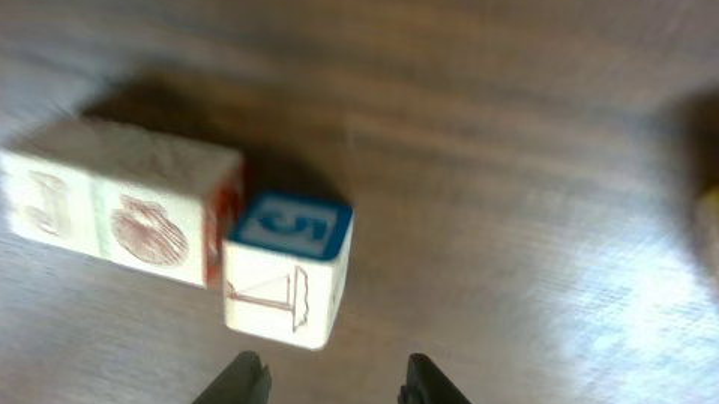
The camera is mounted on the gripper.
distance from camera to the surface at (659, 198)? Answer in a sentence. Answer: The distance between the camera and the surface at (659, 198) comes out to 128 millimetres.
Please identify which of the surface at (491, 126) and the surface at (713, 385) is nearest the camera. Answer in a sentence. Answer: In this photo, of the surface at (491, 126) and the surface at (713, 385), the one closer to the camera is the surface at (491, 126).
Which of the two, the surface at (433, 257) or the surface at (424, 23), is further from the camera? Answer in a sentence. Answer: Of the pair the surface at (433, 257) and the surface at (424, 23), the one farther out is the surface at (433, 257).
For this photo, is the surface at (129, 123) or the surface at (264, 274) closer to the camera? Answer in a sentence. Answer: Of the surface at (264, 274) and the surface at (129, 123), the one nearer the lens is the surface at (264, 274).
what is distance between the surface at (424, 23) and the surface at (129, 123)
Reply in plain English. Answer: Straight-line distance, the surface at (424, 23) to the surface at (129, 123): 92 millimetres.
